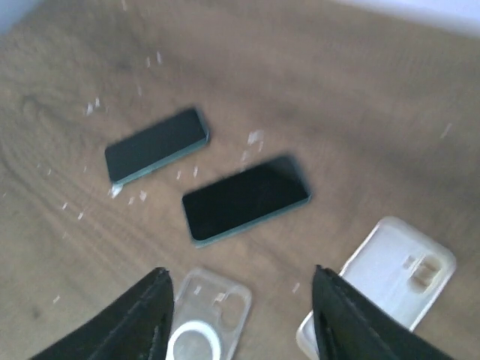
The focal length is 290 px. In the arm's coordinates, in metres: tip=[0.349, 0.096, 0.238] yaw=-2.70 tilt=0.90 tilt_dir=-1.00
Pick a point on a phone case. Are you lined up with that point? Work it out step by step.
Phone case: pixel (399, 268)
Where the gripper would land if it went straight down: (279, 311)
Offset right in the image ≈ 0.120 m
Offset up in the image ≈ 0.038 m
Image right, in the arm's axes = (cos(yaw), sin(yaw)) = (cos(-2.70), sin(-2.70)) = (-0.904, -0.427)
Image up, in the arm's axes = (-sin(yaw), cos(yaw)) = (0.427, -0.904)
Move = offset right * image right + offset up * image up = 0.120 * (-0.904, -0.427) + 0.038 * (0.427, -0.904) = (-0.092, -0.086) m
Goal = tip + move = (0.349, 0.096) + (-0.092, -0.086) = (0.257, 0.010) m
Distance to move = sqrt((-0.092)^2 + (-0.086)^2) = 0.126 m
Lined up (within 0.02 m)? 0.126 >= 0.02, so no
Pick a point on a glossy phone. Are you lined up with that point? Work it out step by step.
Glossy phone: pixel (181, 134)
Where the gripper would land if it went straight down: (279, 311)
Offset right in the image ≈ -0.121 m
Offset up in the image ≈ 0.220 m
Image right, in the arm's axes = (cos(yaw), sin(yaw)) = (cos(-2.70), sin(-2.70)) = (-0.904, -0.427)
Image up, in the arm's axes = (-sin(yaw), cos(yaw)) = (0.427, -0.904)
Move = offset right * image right + offset up * image up = -0.121 * (-0.904, -0.427) + 0.220 * (0.427, -0.904) = (0.203, -0.147) m
Goal = tip + move = (0.349, 0.096) + (0.203, -0.147) = (0.552, -0.051) m
Distance to move = sqrt(0.203^2 + (-0.147)^2) = 0.251 m
Lined up (within 0.02 m)? 0.251 >= 0.02, so no
